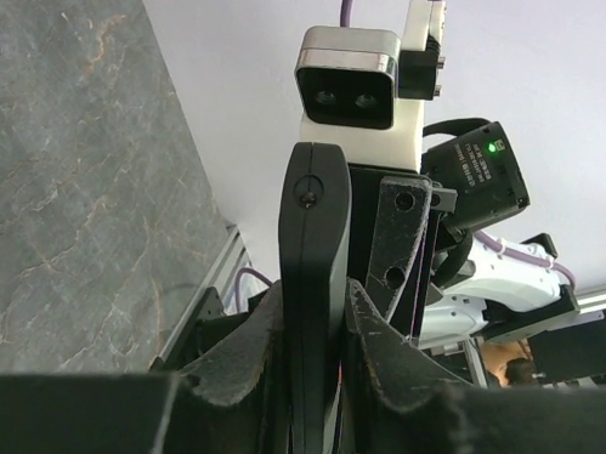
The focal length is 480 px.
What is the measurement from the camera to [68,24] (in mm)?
463

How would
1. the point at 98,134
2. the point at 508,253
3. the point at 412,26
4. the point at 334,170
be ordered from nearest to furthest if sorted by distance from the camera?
the point at 334,170, the point at 412,26, the point at 508,253, the point at 98,134

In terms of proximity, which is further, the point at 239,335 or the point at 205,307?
the point at 205,307

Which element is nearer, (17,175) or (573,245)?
(17,175)

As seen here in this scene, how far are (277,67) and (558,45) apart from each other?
0.419 m

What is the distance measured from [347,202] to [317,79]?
0.121 metres

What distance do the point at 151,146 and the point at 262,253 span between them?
314 millimetres

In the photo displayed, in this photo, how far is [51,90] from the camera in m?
0.413

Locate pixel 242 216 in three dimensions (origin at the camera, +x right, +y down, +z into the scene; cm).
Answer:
(-10.2, -1.7, 81.0)

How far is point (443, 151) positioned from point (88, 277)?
0.297m

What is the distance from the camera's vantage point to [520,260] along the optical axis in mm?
450

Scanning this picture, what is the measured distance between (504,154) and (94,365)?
1.099ft

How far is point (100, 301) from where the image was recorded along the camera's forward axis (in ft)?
1.328

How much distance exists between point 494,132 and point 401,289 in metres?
0.140

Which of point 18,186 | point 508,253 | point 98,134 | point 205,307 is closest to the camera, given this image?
point 18,186

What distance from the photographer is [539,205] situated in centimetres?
78.1

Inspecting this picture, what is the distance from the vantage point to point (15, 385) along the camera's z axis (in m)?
0.034

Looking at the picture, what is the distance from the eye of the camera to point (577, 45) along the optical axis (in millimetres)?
683

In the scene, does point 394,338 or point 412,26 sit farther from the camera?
point 412,26

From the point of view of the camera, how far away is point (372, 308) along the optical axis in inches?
4.80

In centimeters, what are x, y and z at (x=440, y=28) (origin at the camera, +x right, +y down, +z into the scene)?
(5.9, -8.6, 20.2)

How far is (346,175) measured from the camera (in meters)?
0.096

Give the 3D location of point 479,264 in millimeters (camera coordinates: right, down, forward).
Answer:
(150, 32, 399)
